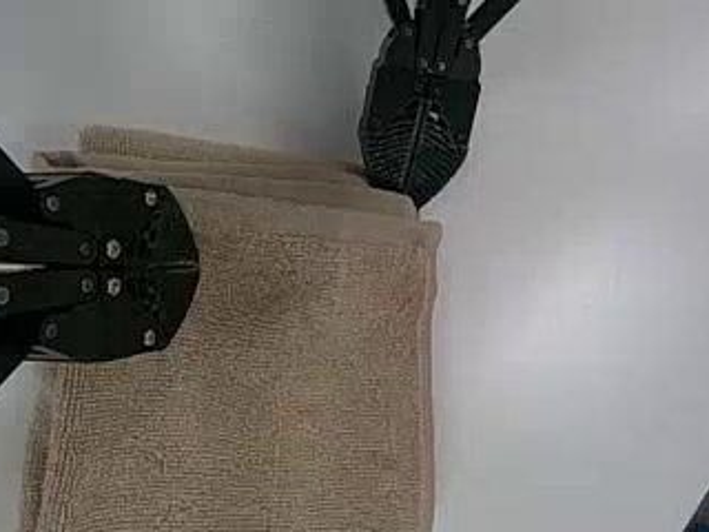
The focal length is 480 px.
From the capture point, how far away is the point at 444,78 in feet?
0.74

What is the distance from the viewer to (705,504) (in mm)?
1652

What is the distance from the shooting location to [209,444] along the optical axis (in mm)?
227

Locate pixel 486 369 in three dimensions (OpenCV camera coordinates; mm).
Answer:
(86, 67, 312)

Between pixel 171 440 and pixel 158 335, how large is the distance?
0.07 metres

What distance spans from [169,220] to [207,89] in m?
0.10

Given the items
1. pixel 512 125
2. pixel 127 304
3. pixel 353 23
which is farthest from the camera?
pixel 512 125

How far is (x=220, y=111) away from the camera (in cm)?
25.0

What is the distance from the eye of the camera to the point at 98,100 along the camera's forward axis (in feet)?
0.75

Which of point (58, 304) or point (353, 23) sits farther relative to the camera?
point (353, 23)

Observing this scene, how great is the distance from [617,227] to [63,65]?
1.181 feet

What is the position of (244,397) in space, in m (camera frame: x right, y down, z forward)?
(-0.053, 0.064, 0.233)

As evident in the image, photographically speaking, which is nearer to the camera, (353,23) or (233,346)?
(233,346)

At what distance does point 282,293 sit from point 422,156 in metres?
0.10

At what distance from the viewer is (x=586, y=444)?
342 millimetres

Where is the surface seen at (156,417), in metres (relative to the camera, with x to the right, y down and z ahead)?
(-0.090, 0.069, 0.218)

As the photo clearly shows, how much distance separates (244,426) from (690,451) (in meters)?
0.36

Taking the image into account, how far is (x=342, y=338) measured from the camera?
0.25 meters

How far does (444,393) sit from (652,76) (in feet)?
0.95

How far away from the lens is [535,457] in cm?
32.6

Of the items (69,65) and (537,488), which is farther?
(537,488)

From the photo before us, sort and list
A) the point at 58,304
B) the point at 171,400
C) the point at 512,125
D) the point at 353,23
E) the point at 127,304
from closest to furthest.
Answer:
the point at 58,304, the point at 127,304, the point at 171,400, the point at 353,23, the point at 512,125

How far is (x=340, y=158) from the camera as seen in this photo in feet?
0.90
